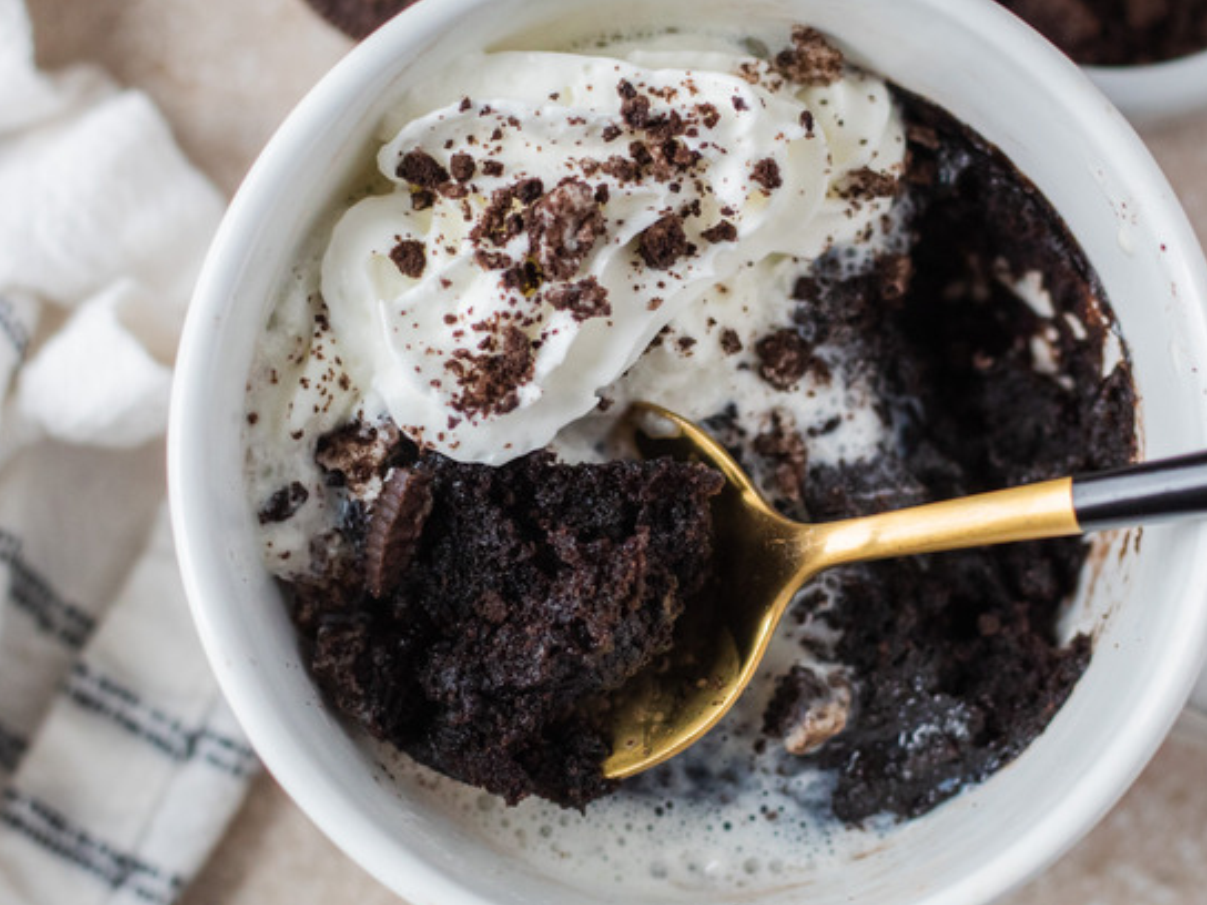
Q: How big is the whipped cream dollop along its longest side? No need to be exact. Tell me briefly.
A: Roughly 2 in.
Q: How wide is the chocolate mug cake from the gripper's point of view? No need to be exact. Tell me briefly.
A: 3 in wide.
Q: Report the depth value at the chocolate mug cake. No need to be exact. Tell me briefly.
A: Roughly 9 in.
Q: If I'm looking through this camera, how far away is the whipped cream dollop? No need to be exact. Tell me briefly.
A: Around 8 in.
